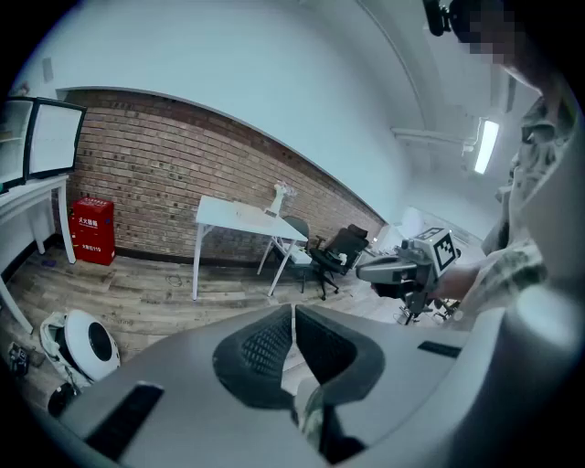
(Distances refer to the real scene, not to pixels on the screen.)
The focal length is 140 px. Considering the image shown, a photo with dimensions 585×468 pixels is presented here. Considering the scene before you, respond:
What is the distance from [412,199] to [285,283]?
3742 mm

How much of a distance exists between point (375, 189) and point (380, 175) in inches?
10.72

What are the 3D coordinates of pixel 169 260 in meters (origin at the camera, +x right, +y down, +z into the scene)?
(-1.276, 0.259, 1.150)

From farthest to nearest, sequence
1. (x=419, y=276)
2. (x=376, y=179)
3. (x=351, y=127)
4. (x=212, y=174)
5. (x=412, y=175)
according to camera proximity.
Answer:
(x=412, y=175)
(x=376, y=179)
(x=351, y=127)
(x=212, y=174)
(x=419, y=276)

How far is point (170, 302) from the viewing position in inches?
32.84

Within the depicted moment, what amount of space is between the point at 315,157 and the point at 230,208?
1003 millimetres

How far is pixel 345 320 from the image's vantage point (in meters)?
0.074

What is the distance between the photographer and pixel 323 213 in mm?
1976

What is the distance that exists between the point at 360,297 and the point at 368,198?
5.773ft

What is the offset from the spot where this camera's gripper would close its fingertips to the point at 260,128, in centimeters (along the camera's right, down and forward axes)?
(-26.7, -93.7, 85.2)

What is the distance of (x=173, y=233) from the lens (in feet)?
3.559

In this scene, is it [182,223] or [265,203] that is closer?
[182,223]

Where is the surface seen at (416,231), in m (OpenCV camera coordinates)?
(4.003, -0.113, 3.590)

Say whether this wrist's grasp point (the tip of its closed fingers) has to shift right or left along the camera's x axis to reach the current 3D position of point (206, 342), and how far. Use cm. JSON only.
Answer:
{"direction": "left", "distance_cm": 4.9}

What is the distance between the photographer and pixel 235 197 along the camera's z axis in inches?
49.78

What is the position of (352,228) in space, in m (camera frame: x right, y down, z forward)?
(1.024, -0.106, 2.248)

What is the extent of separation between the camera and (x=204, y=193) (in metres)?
1.094

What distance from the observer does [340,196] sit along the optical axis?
78.58 inches

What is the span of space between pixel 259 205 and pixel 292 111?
3.191 feet

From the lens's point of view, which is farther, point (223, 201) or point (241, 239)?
point (241, 239)

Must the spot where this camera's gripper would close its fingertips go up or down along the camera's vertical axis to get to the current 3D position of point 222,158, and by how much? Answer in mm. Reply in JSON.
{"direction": "up", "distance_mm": 724}

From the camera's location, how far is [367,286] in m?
2.762

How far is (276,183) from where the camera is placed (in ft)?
4.626

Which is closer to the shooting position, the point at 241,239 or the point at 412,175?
the point at 241,239

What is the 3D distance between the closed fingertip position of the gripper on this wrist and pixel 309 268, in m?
1.499

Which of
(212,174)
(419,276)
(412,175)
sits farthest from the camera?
(412,175)

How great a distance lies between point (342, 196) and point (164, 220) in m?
2.240
